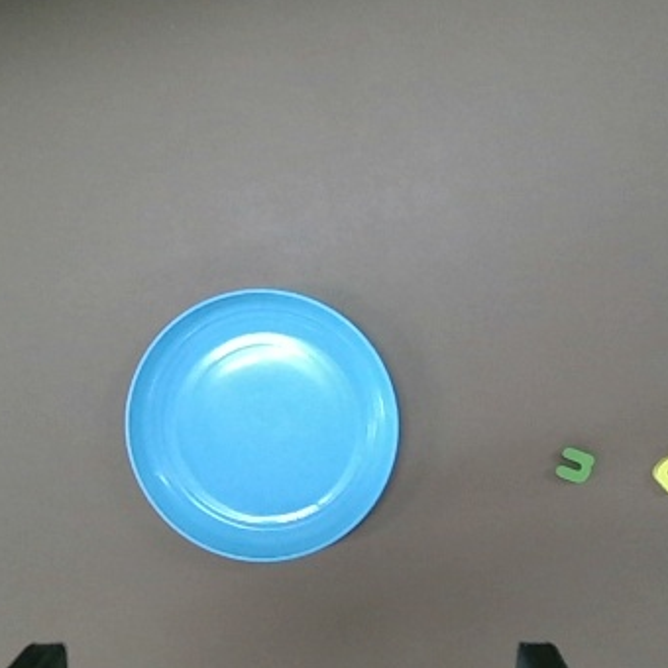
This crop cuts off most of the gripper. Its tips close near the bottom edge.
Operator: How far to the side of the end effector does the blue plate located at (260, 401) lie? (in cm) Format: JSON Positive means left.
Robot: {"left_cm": 5.1}
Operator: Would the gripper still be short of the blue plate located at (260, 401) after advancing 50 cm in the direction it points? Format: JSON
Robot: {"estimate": false}
